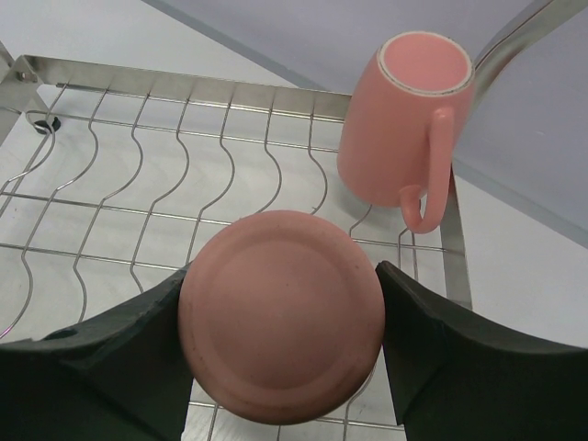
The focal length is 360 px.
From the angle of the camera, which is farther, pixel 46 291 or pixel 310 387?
pixel 46 291

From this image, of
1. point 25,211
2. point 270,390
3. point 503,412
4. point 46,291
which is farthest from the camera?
point 25,211

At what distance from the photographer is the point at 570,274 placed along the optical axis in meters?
0.317

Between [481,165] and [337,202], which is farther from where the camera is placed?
[481,165]

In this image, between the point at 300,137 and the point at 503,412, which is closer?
the point at 503,412

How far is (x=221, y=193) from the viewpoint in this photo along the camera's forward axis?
13.07 inches

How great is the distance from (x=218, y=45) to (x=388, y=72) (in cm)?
30.3

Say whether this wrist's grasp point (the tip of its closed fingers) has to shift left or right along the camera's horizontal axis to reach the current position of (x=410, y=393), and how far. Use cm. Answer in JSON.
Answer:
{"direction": "right", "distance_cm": 3.2}

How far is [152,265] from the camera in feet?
0.971

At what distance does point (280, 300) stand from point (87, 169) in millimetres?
317

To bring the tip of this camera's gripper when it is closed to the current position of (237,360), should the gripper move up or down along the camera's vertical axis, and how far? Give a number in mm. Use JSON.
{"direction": "down", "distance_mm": 18}

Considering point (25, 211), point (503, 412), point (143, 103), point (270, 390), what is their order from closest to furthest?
point (503, 412), point (270, 390), point (25, 211), point (143, 103)

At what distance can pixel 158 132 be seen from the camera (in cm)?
36.5

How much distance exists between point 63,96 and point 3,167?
99 mm

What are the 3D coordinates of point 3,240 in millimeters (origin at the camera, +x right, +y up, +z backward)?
(-248, -15, -300)

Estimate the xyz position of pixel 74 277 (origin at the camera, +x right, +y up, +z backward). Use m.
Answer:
(-0.180, -0.044, -0.289)

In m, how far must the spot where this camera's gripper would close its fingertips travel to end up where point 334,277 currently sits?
0.052

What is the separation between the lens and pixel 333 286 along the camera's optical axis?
98mm

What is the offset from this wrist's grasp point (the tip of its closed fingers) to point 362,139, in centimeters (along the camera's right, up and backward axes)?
(4.7, 7.5, -9.5)

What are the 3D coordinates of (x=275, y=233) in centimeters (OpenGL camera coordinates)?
(-0.6, -0.3, -10.0)

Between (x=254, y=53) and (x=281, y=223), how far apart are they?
40.4cm

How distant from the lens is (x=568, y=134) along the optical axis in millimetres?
302

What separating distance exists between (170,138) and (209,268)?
11.82 inches

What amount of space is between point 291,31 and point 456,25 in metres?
0.179

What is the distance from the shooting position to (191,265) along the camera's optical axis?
0.332 feet

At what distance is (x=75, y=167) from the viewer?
33.9 cm

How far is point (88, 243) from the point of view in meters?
0.304
